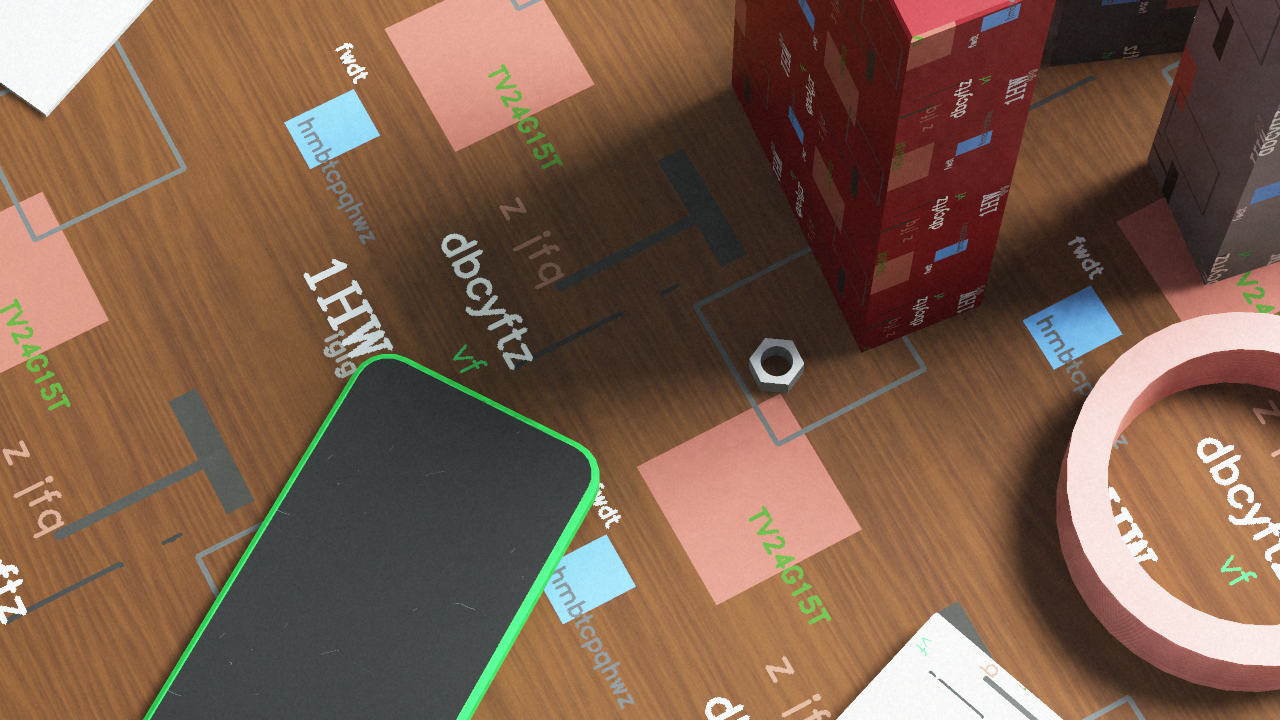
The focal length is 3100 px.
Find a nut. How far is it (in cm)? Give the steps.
Position in the image: (776, 350)
Endpoints: (749, 363), (803, 368)
Apparent size = sqrt((803 - 749)**2 + (368 - 363)**2) = 54 px
Physical size ~ 1.5 cm
Distance from the camera = focal length * physical size / apparent size = 3100 * 1.5 / 54 = 86.1 cm
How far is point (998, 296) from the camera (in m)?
0.85
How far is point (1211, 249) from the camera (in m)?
0.83
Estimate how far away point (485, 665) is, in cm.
80.2
